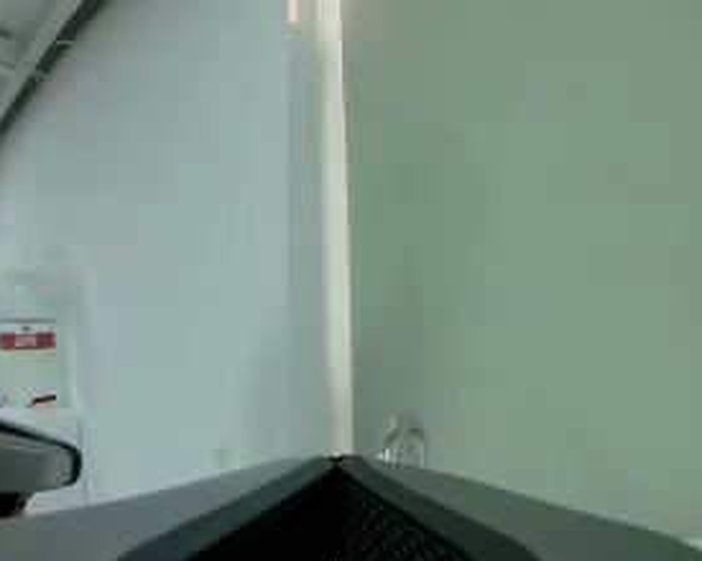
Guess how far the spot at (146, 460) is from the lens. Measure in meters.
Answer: 0.888 m
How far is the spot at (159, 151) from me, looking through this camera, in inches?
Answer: 38.1 in
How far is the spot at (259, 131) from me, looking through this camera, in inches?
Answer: 30.1 in
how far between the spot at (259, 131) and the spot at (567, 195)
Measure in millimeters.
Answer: 608 mm
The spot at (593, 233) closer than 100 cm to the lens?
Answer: Yes
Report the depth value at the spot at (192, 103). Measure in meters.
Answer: 0.908 m
